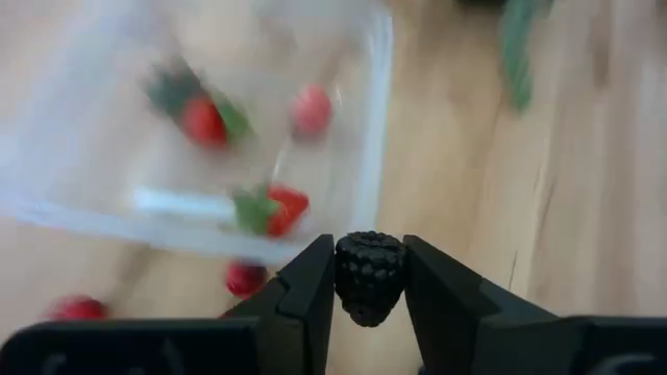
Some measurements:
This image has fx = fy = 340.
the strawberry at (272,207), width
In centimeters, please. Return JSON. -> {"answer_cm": 4.7}
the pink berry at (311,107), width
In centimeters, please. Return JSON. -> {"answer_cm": 3.2}
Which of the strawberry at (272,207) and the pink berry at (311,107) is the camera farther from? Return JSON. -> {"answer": "pink berry"}
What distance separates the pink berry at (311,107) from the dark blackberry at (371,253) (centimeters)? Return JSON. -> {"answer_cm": 18.7}
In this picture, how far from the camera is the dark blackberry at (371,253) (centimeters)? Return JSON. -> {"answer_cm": 10.0}
